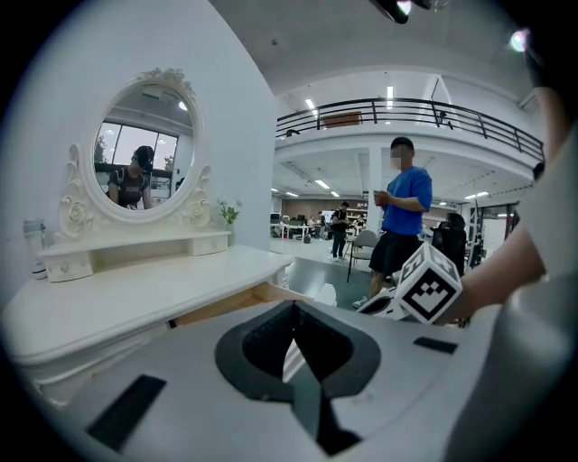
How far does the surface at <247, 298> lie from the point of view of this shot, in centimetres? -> Roughly 48.0cm.
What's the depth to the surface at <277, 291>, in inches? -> Estimated at 17.7in.
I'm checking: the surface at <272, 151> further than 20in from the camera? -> yes
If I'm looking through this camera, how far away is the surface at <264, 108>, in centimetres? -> 87.4cm from the camera.
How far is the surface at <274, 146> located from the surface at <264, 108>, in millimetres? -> 335mm or so.
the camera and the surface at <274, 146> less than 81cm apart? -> no
